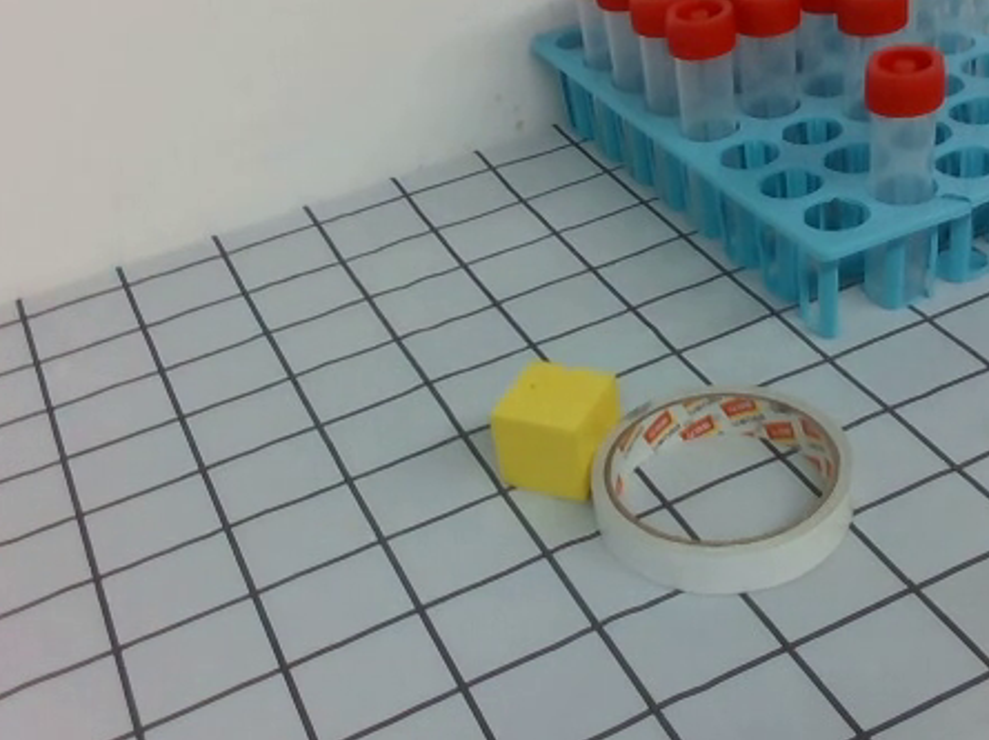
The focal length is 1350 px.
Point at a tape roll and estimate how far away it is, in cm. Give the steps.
Position in the image: (763, 561)
Opposite edges: (592, 490), (847, 490)
Span in the image = 847 - 592 = 255 px
True span ≈ 8.8 cm
Distance = focal length * true span / span in the image = 1350 * 8.8 / 255 = 46.6 cm
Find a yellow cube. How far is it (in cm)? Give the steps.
Position in the image: (556, 412)
Opposite edges: (538, 489), (566, 368)
Span in the image = sqrt((566 - 538)^2 + (489 - 368)^2) = 124 px
True span ≈ 4.6 cm
Distance = focal length * true span / span in the image = 1350 * 4.6 / 124 = 50.1 cm
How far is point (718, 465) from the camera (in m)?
0.504
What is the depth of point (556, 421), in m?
0.477
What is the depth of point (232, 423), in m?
0.555
